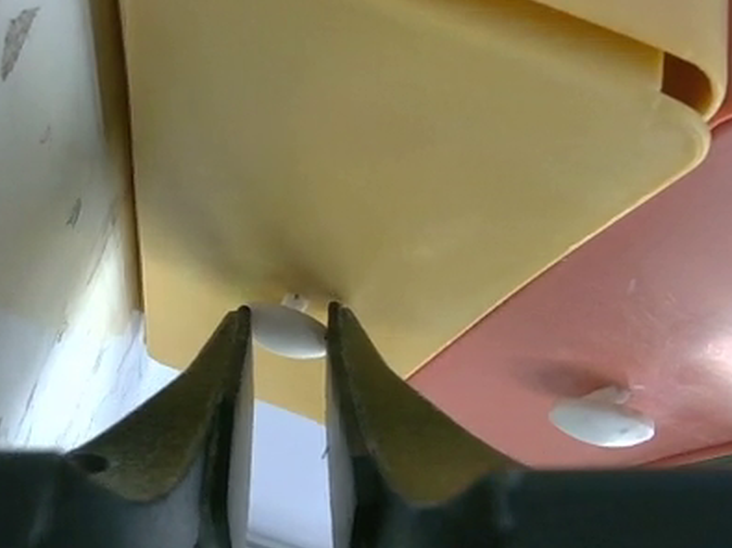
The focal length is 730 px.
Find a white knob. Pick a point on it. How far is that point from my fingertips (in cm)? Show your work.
Where the fingertips would meet: pixel (289, 327), depth ≈ 14.9 cm
White knob: pixel (291, 334), depth ≈ 14.4 cm
Forward = object depth - fingertip depth = 14.4 - 14.9 = -0.5 cm
Right of the fingertips ≈ 0.1 cm
Down from the fingertips ≈ 0.1 cm
Distance = √(forward² + right² + down²) = √((-0.5)² + 0.1² + 0.1²) = 0.5 cm
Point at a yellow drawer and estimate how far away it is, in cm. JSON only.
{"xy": [397, 123], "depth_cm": 9.5}
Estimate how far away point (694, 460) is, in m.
0.17
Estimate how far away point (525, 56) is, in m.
0.08
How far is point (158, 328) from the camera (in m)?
0.20
